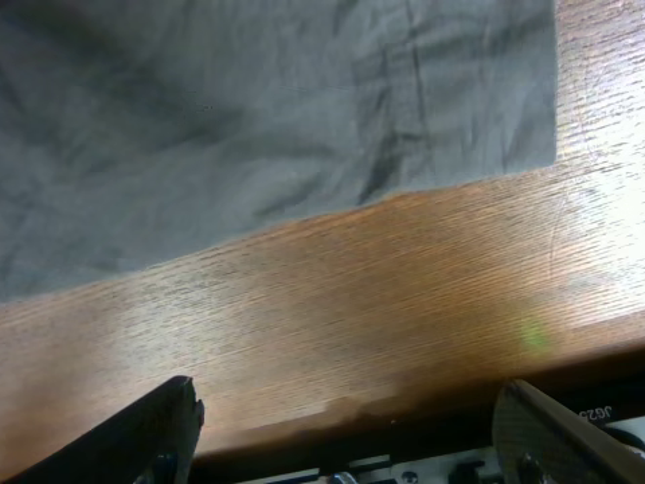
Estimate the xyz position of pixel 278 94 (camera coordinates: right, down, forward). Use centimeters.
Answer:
(-1.6, -5.6, 16.6)

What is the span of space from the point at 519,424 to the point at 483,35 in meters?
0.13

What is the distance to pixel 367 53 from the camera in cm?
15.4

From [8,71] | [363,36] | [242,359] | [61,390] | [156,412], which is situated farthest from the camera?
[61,390]

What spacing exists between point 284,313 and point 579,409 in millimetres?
163

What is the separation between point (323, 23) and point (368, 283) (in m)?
0.12

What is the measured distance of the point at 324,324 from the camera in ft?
0.74

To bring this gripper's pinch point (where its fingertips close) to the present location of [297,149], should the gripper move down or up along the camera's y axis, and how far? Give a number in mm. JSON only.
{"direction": "up", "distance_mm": 72}

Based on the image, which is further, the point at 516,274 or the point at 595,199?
the point at 516,274

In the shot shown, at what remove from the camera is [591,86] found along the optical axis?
0.15 meters

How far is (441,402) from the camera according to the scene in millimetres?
253

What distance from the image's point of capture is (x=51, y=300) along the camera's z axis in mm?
237

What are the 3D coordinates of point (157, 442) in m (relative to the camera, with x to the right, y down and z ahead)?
(-0.029, 0.036, 0.078)

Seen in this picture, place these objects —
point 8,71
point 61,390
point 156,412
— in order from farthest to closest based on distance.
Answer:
point 61,390 > point 8,71 > point 156,412

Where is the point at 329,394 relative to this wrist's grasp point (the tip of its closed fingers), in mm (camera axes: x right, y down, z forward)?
(0, 55, 162)

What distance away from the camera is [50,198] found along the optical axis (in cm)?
20.0

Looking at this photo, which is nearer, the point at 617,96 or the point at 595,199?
the point at 617,96

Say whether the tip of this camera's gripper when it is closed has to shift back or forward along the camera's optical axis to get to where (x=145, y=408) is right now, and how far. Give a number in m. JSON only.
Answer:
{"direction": "back", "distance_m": 0.018}

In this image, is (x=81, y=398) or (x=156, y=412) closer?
(x=156, y=412)

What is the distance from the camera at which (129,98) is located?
0.568 feet

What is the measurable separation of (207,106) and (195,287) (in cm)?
9.2

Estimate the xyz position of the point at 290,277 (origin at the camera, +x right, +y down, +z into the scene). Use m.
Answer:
(-0.015, 0.017, 0.213)

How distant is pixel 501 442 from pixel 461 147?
4.44 inches

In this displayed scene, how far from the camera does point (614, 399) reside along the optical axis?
8.56 inches

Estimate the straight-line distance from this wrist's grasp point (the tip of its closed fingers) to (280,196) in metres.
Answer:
0.11

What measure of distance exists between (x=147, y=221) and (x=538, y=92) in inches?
6.77

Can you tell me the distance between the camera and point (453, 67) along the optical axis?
0.15 metres
